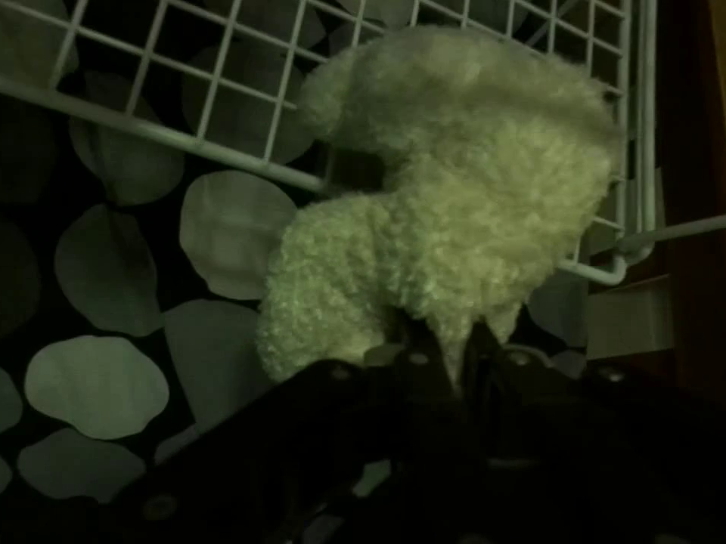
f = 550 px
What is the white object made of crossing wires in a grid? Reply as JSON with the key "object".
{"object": "wire rack or basket"}

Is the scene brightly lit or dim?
Dim, with a greenish tint

The white toy seen at column 480, row 173 — depth? Measure in m.
0.164 m

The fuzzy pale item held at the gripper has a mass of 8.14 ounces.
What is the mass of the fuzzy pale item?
8.14 ounces

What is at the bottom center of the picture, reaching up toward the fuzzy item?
A black gripper

